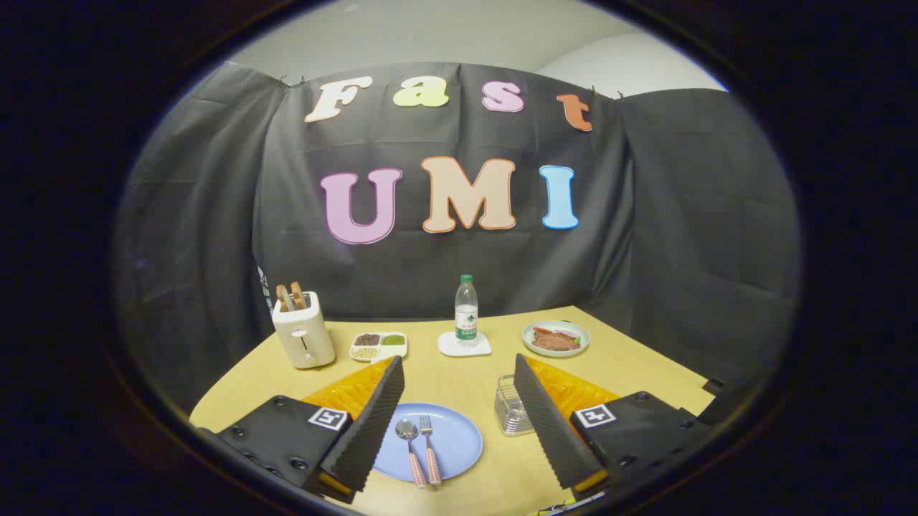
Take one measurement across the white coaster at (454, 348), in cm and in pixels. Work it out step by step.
True size ~ 14.2 cm
Opposite edges: (438, 343), (488, 343)
Size in pixels = 488 - 438 = 50 px
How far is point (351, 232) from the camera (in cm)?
75.3
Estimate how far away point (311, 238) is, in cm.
73.0
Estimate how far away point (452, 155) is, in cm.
76.3
